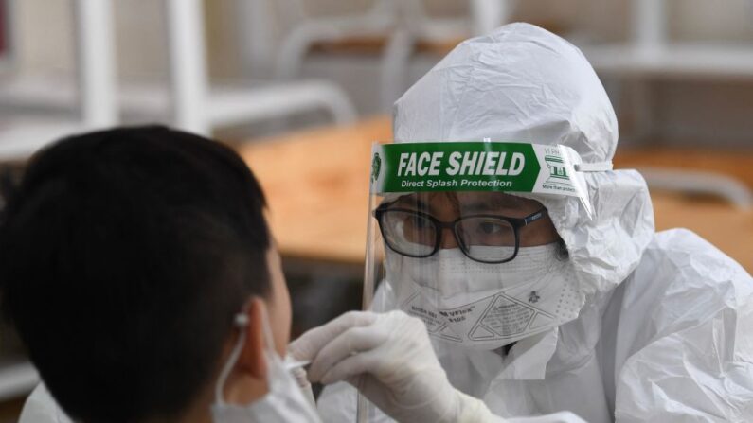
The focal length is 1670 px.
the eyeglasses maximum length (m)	0.13
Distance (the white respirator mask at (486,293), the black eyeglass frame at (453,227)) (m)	0.06
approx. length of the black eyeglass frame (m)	0.13
